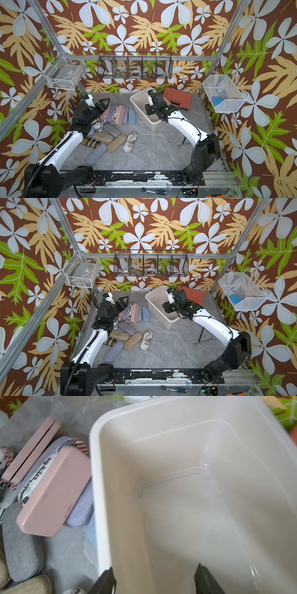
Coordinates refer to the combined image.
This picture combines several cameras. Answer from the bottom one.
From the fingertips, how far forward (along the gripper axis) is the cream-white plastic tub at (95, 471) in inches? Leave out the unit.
4.4

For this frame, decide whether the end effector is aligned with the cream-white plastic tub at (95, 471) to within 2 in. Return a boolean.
false

